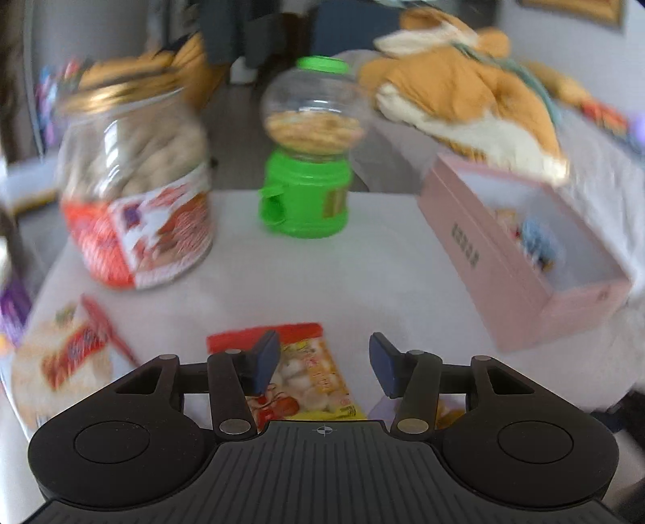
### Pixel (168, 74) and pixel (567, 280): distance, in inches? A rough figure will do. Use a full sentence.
A straight line from pixel (168, 74) to pixel (567, 280) would be 17 inches long.

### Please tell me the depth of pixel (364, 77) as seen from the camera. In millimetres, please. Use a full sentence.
The estimated depth of pixel (364, 77) from the camera is 950 millimetres.

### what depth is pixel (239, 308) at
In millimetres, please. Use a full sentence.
The range from the camera to pixel (239, 308) is 202 millimetres.

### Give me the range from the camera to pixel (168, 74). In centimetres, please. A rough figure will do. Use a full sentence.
Relative to the camera, pixel (168, 74) sits at a depth of 14 centimetres.

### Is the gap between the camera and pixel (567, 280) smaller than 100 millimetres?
No

